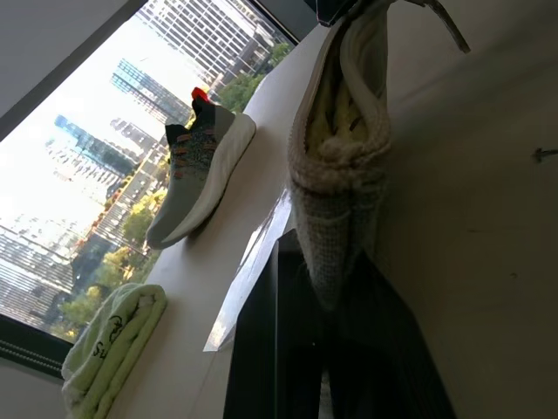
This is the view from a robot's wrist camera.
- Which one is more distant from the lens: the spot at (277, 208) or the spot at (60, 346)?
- The spot at (60, 346)
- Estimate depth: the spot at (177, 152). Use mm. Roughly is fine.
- 475 mm
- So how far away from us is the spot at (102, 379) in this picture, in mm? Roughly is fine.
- 355 mm
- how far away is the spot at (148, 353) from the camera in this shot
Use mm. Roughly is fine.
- 367 mm
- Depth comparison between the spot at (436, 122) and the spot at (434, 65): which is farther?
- The spot at (434, 65)
